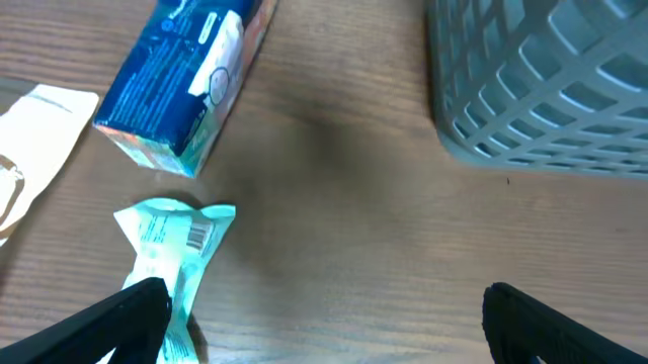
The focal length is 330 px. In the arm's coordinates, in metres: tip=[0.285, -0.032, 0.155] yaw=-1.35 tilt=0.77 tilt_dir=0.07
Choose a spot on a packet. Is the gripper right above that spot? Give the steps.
Packet: at (174, 233)
Going straight down, the gripper lands at: (292, 291)
Gap right in the image ~ -0.081 m
Gap up in the image ~ 0.037 m
Image right, in the arm's axes = (cos(yaw), sin(yaw)) = (cos(-1.35), sin(-1.35)) = (0.219, -0.976)
Image up, in the arm's axes = (-sin(yaw), cos(yaw)) = (0.976, 0.219)
Move = gap right * image right + gap up * image up = -0.081 * (0.219, -0.976) + 0.037 * (0.976, 0.219) = (0.018, 0.087) m
Goal = tip + move = (0.285, -0.032) + (0.018, 0.087) = (0.303, 0.055) m
Distance to move = sqrt(0.018**2 + 0.087**2) = 0.089 m
Lined up (within 0.02 m)? 0.089 >= 0.02, so no
